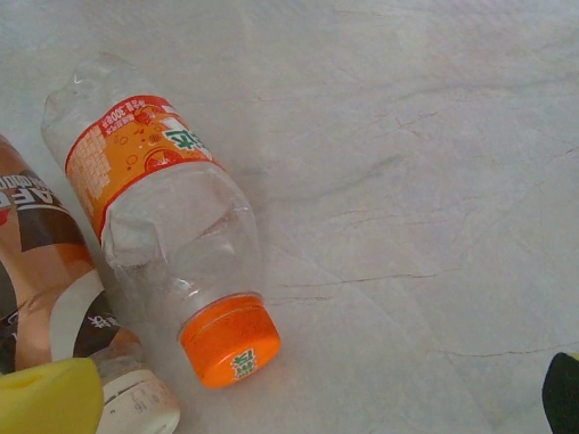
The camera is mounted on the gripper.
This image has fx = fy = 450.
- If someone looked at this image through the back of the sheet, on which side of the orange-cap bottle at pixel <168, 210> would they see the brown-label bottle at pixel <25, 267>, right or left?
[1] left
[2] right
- [2]
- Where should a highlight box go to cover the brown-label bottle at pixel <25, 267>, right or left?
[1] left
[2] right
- [1]
